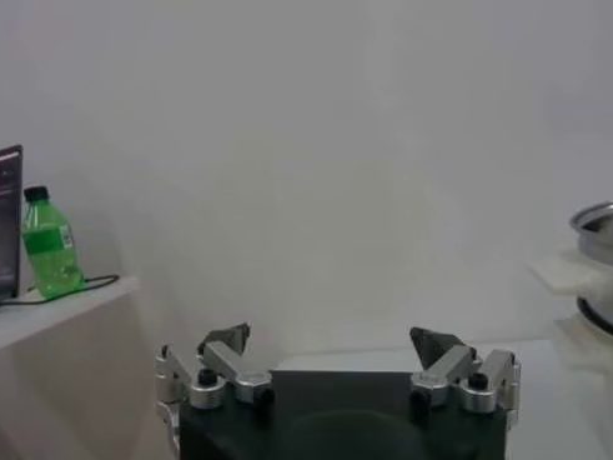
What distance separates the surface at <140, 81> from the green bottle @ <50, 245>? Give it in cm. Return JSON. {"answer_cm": 33.5}
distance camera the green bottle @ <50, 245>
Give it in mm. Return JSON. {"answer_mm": 606}
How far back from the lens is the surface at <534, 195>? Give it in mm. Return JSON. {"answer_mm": 584}
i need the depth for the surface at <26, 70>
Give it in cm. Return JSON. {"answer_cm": 82.9}
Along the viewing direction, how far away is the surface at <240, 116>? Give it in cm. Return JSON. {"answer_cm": 70.5}
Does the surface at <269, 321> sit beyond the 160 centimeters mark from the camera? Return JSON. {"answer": false}
